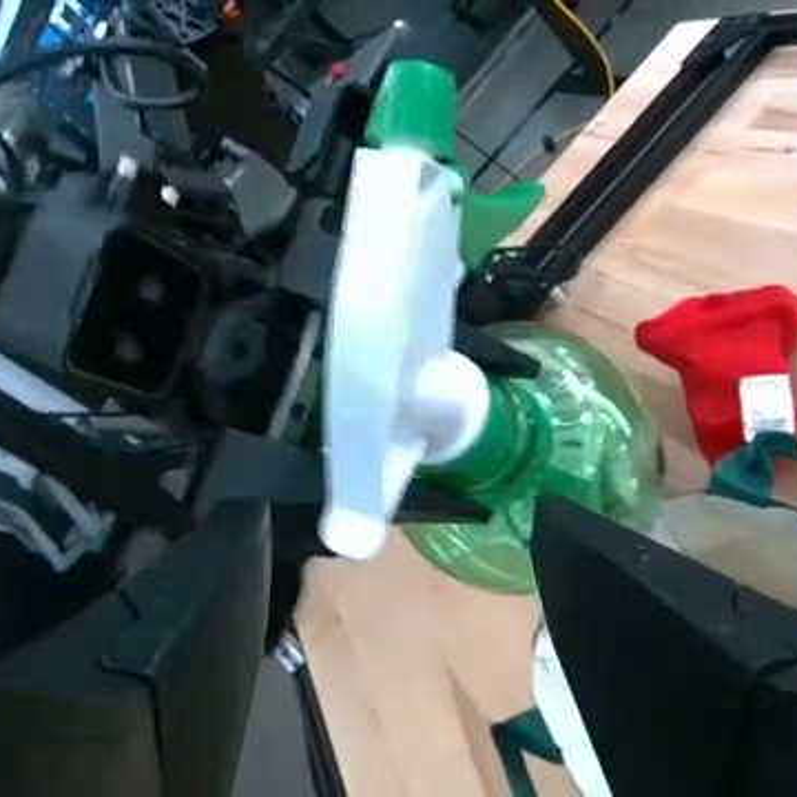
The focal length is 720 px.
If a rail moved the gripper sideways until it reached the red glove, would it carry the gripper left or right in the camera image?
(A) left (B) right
(B)
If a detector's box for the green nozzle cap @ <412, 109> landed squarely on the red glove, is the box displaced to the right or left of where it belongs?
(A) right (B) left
(A)
